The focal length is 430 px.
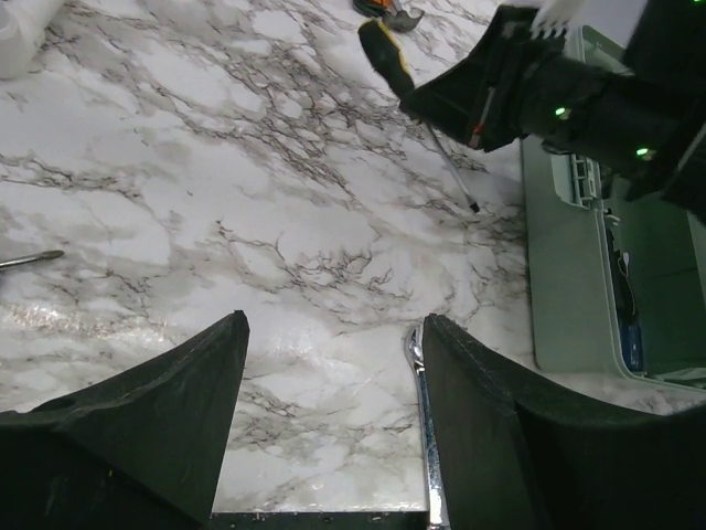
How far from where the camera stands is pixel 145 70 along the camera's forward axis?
37.2 centimetres

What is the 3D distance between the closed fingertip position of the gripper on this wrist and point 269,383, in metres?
0.22

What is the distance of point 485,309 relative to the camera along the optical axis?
0.48m

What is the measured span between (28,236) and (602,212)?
0.49 metres

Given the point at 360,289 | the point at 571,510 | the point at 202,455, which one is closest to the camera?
the point at 571,510

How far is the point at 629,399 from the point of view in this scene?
545 millimetres

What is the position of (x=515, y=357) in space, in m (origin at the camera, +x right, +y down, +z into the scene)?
(0.177, 0.096, 0.477)

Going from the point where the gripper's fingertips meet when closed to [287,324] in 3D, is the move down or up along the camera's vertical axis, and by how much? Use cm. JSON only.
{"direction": "down", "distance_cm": 2.7}

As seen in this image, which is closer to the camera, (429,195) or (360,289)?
(360,289)

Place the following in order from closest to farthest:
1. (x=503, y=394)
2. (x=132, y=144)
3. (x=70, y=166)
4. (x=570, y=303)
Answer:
(x=503, y=394) → (x=70, y=166) → (x=132, y=144) → (x=570, y=303)

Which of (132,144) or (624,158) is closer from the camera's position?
(624,158)

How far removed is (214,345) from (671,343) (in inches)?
23.81

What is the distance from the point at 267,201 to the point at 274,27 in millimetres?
199

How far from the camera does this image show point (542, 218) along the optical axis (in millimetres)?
506

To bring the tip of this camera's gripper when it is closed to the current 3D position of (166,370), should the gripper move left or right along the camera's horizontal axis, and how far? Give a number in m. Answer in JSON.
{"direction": "left", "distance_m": 0.035}

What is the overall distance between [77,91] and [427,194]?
0.34m

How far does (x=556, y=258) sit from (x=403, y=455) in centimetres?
26.8

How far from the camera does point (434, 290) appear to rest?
1.475 feet

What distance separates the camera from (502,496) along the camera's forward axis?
7.4 cm

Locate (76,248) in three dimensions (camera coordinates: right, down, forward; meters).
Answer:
(-0.204, -0.016, 0.312)

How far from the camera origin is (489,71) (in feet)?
1.02

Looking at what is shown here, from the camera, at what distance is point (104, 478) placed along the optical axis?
6.3 cm

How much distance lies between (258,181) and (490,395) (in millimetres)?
348

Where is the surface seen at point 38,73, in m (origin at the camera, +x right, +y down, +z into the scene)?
(-0.247, -0.152, 0.332)

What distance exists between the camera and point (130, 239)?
1.085 feet

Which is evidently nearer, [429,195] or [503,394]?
[503,394]

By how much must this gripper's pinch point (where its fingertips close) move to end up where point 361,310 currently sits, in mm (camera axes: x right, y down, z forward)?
(11, 19, 256)
